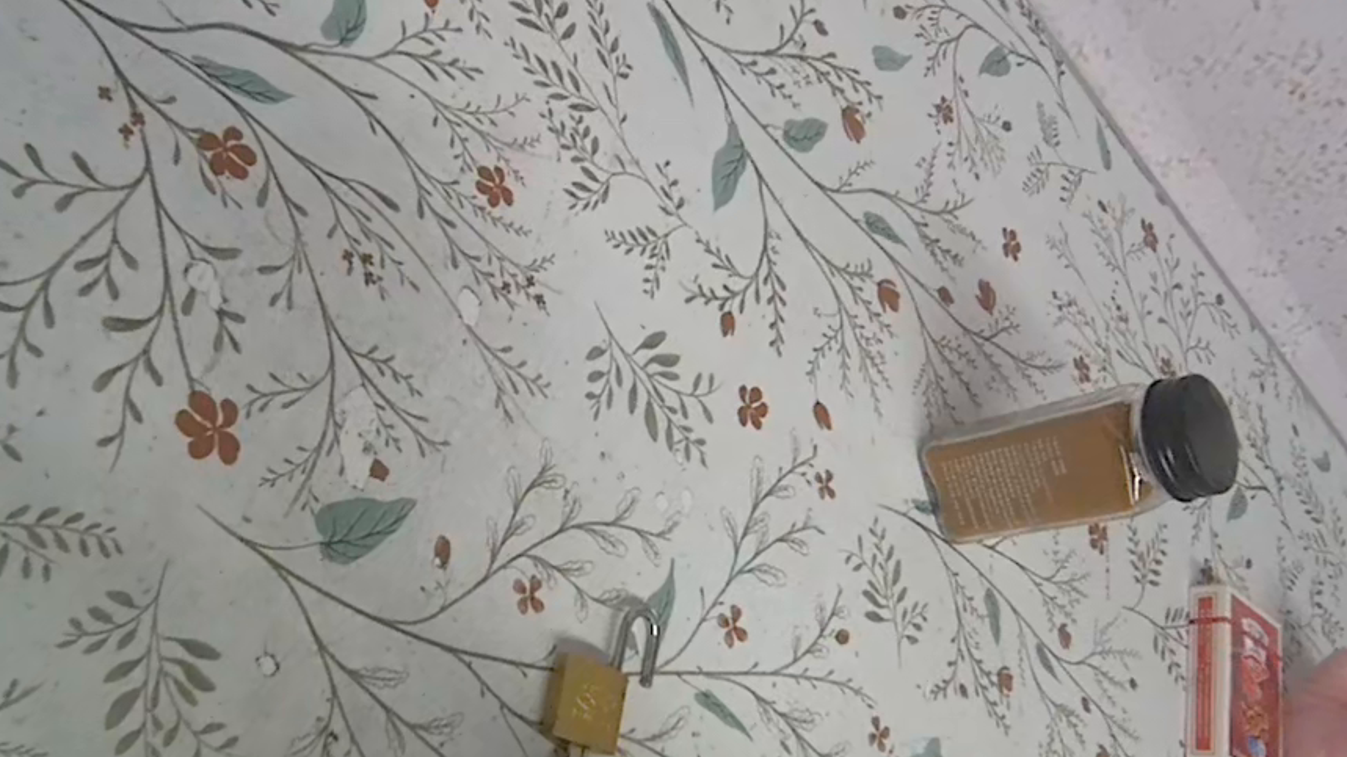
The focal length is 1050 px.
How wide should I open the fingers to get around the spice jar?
~44 millimetres

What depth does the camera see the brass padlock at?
~327 millimetres

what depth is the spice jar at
~402 millimetres

